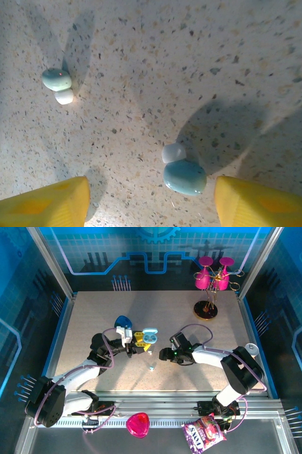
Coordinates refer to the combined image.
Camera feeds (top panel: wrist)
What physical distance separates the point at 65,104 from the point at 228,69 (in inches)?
4.55

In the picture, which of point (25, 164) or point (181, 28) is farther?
point (25, 164)

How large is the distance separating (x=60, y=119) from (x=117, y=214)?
82 millimetres

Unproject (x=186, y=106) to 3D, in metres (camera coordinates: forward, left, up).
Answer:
(0.100, -0.018, 0.004)

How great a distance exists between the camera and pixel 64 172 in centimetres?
16.0

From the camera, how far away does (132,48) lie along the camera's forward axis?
0.111 meters

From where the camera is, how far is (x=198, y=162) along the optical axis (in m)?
0.101

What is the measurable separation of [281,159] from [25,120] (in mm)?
197

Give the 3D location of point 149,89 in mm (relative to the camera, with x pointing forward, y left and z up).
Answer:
(109, 1, 14)

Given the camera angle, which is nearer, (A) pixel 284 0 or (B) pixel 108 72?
(A) pixel 284 0

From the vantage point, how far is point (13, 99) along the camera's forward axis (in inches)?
7.27

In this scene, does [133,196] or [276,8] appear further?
[133,196]

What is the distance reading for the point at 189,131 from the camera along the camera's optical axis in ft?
0.332

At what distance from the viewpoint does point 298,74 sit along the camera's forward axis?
7.6cm

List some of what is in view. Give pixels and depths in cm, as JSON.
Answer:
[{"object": "earbud", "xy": [184, 176], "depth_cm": 9.5}]

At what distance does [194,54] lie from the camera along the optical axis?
0.094 metres

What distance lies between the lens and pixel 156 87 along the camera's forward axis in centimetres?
10.7

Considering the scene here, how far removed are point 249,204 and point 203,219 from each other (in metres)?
0.049
